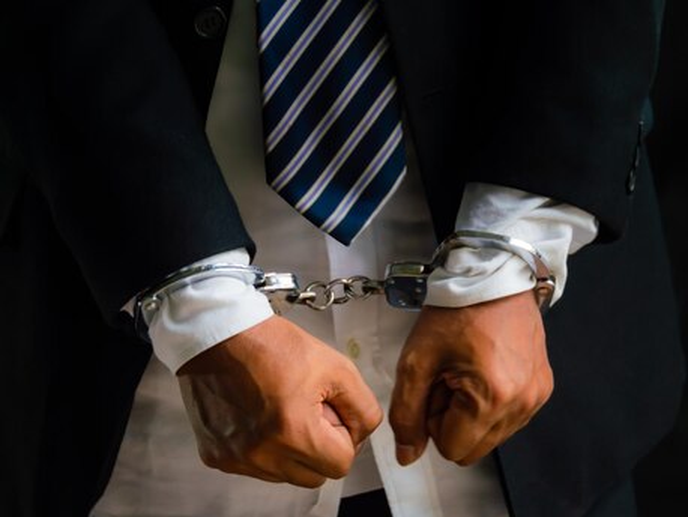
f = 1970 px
I need the width of the white shirt cuff @ (503, 265).
Roughly 3.4 inches.
In the real world, how long is the handcuff chain?
Roughly 2.4 inches.
Give me the range from the camera to the white shirt cuff @ (503, 265).
Roughly 38.8 inches.
What's the distance to the handcuff chain from the camera position?
Roughly 41.0 inches.
How much distance lies between the white shirt cuff @ (503, 265) and the handcuff chain @ (335, 292), point to point?
Roughly 4.1 inches.
